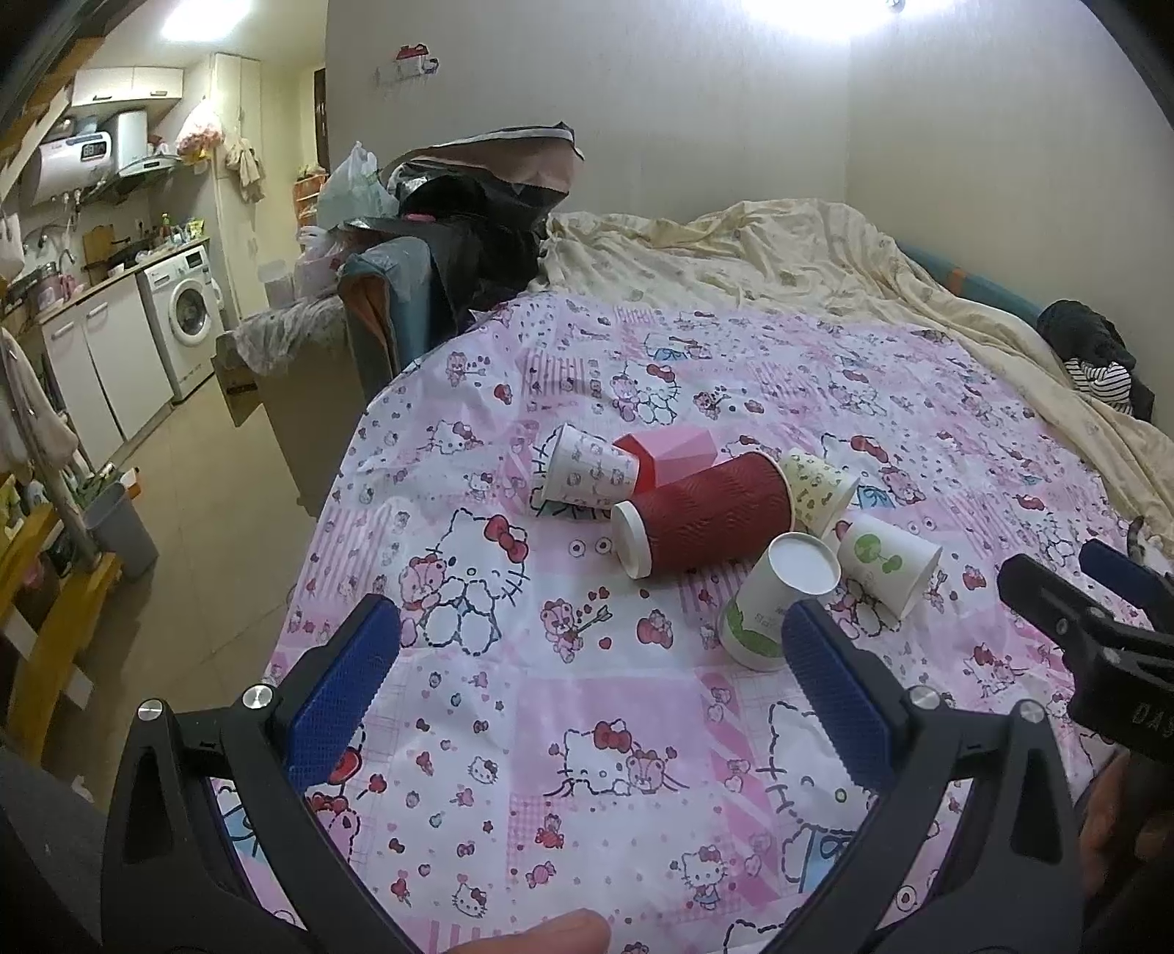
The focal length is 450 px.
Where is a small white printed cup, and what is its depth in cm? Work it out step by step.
Position in the image: (588, 474)
Edges: (550, 460), (635, 481)
Size in the image = √((635 − 550)² + (481 − 460)²) = 88 px
Real size ≈ 7.3 cm
Distance from the camera = focal length × real size / size in the image = 450 × 7.3 / 88 = 37.3 cm
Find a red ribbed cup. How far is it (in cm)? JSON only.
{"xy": [705, 514], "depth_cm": 31.6}
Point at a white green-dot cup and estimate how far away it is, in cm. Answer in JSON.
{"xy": [885, 562], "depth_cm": 29.8}
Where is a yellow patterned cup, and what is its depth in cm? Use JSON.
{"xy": [819, 485], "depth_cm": 35.9}
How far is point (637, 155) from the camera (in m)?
1.350
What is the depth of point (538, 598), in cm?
32.8
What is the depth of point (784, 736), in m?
0.232
